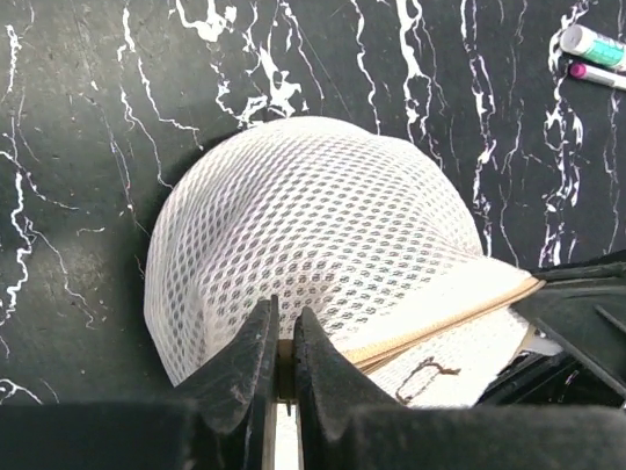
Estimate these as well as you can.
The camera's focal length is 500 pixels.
Looking at this photo, what's the depth of the point at (366, 287)? I need it in centimetres.
Answer: 16.1
What distance separates the point at (337, 299) from the camera? I need it in centimetres.
Answer: 15.9
Is the point at (82, 94) further back in the scene than the point at (524, 371)? (Y/N)
Answer: N
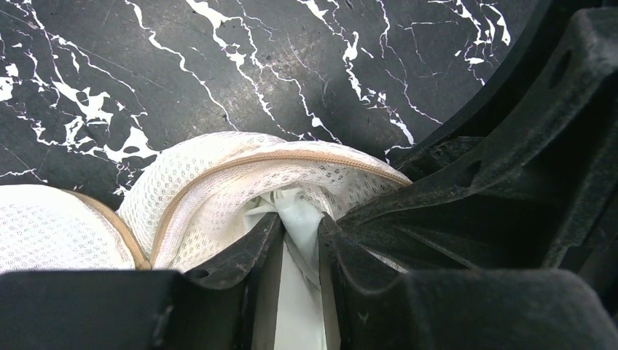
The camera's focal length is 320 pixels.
Looking at this photo, what's the depth of the point at (357, 29)? I need it in centimetres.
Answer: 22.6
What distance separates the point at (207, 120) from the camera? I need it in centimetres.
Answer: 21.3
Is the point at (506, 154) further back in the scene than the point at (305, 285)? (Y/N)
Answer: N
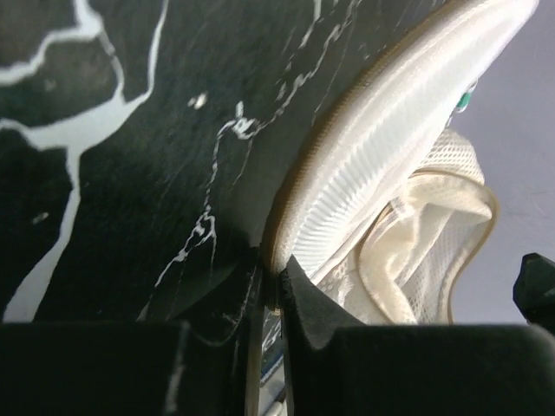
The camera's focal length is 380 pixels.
Looking at this photo, what's the depth of the point at (184, 343)? I need it in centimetres.
Answer: 3.7
What distance separates the point at (55, 271) from the camera? I need it in centimetres.
Answer: 6.5
Is the point at (234, 211) further back in the scene than the point at (85, 217)? (Y/N)
Answer: Y
